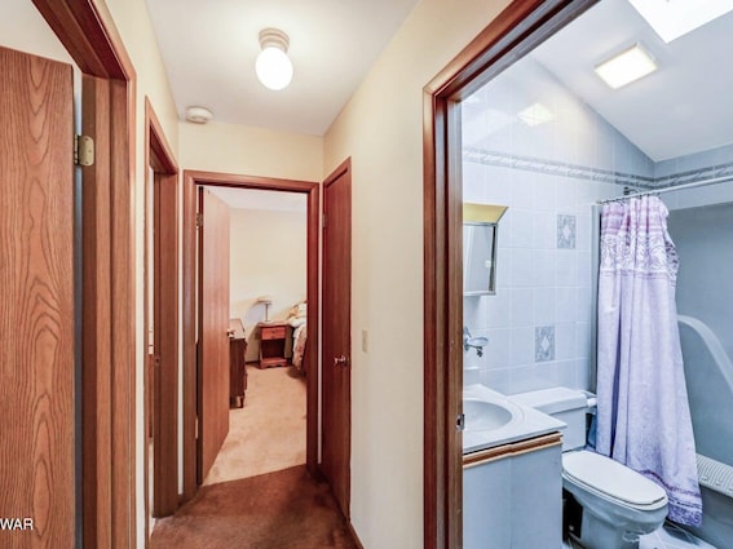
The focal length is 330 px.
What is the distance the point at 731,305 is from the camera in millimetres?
2159

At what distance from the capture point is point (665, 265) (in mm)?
2096

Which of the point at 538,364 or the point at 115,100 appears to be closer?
the point at 115,100

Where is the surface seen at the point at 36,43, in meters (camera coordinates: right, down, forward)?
(-1.00, -0.70, 0.94)

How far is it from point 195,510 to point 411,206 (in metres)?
2.16

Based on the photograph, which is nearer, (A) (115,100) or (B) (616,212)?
(A) (115,100)

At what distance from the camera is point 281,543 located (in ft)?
5.61

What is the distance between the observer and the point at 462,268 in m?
1.14

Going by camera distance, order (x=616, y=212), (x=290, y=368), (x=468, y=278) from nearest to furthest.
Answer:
(x=468, y=278)
(x=616, y=212)
(x=290, y=368)

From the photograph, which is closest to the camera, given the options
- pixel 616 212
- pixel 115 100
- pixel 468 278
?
pixel 115 100

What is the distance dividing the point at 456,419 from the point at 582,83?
225 centimetres

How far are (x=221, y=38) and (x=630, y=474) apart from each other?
2928 millimetres

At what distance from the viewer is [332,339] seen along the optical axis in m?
2.12

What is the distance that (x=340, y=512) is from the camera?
1948mm

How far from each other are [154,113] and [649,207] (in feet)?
9.09

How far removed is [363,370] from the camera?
1.67 m

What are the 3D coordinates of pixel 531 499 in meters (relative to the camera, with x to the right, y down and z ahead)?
(0.73, 1.00, 1.49)

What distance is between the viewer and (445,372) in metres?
1.11

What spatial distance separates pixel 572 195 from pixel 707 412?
1.60 meters

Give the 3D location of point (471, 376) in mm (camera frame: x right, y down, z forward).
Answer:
(591, 584, 1895)

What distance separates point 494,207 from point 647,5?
1.22 metres

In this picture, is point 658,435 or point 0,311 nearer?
point 0,311

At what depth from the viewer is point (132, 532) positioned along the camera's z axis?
103cm
